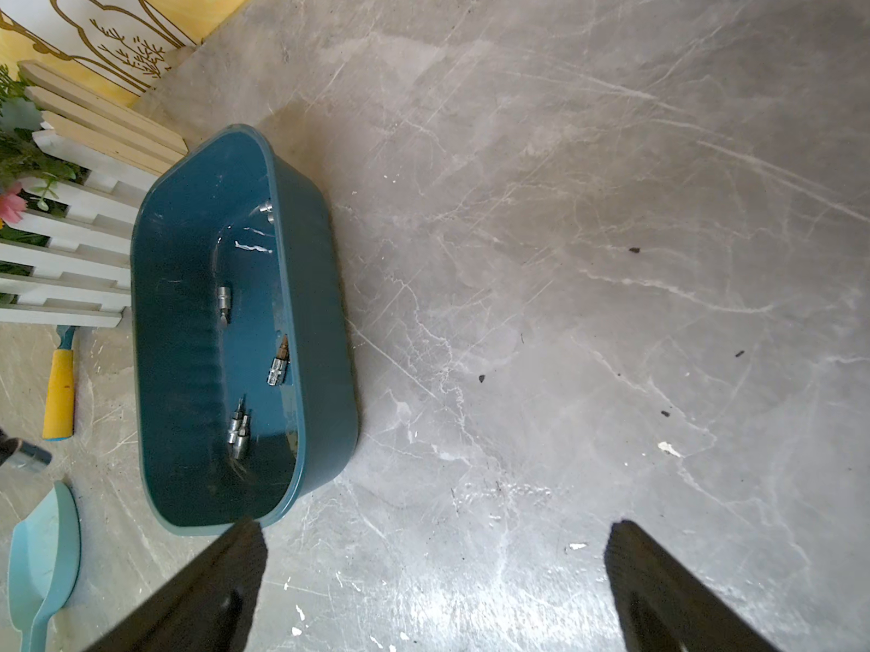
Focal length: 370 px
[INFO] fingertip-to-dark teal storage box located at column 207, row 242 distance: 338 millimetres
